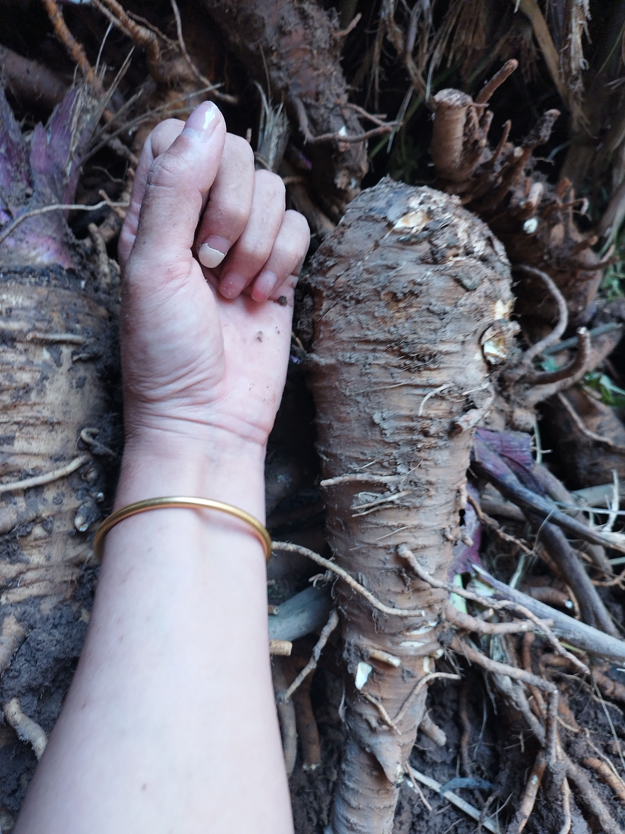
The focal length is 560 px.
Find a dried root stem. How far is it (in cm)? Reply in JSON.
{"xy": [493, 605], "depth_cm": 24.3}
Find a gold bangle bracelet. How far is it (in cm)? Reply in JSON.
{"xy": [187, 505], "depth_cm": 20.1}
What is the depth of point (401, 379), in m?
0.230
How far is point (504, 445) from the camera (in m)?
0.297
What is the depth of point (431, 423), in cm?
22.9
